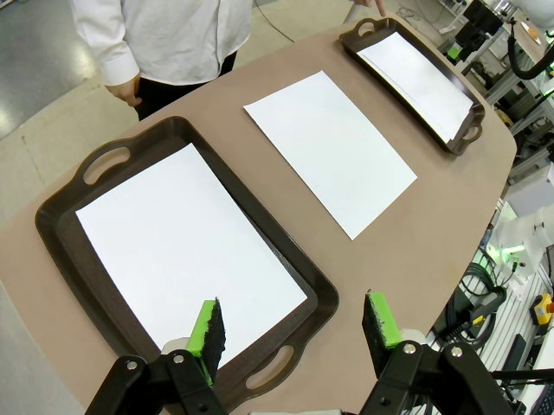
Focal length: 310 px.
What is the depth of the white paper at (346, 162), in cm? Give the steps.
True span ≈ 29.3 cm
Edge pixels: (285, 88), (385, 209)
Span in pixels = √((385 − 285)² + (209 − 88)²) = 157 px
Depth = focal length × true span ÷ span in pixels = 310 × 29.3 ÷ 157 = 57.9 cm
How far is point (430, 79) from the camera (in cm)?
70.6
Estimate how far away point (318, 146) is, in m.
0.542
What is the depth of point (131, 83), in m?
0.538
